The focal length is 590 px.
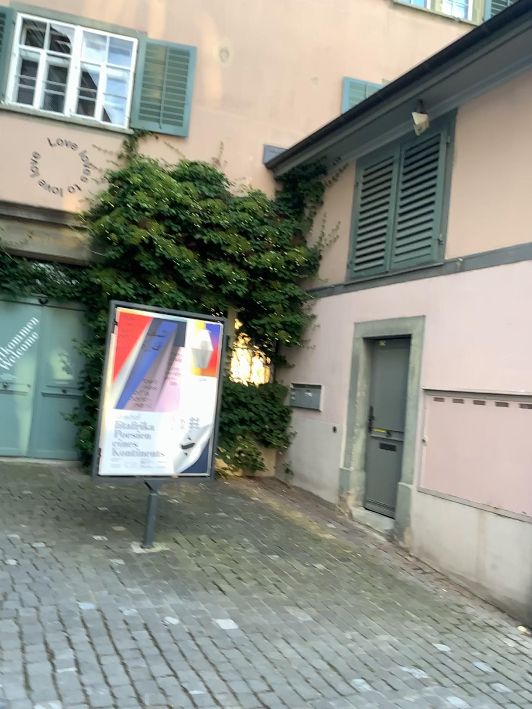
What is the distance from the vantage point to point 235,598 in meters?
3.87

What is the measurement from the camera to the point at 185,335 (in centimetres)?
497

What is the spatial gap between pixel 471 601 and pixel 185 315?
3.23 metres

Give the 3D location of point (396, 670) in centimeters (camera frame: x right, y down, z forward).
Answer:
(74, 181, 331)

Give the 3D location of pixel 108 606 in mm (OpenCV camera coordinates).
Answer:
(-918, 1520, 3451)

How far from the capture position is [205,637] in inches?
129

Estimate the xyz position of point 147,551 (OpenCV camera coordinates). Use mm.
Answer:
(-885, 1531, 4418)

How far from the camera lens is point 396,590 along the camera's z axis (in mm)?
4547

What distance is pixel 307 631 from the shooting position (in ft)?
11.8

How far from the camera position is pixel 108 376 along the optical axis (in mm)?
4594

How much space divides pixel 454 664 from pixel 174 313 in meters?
3.23

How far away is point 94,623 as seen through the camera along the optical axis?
3.23 metres

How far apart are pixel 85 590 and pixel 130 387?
1586 mm

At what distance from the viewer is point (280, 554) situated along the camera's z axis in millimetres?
4906

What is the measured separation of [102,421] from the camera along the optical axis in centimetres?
459
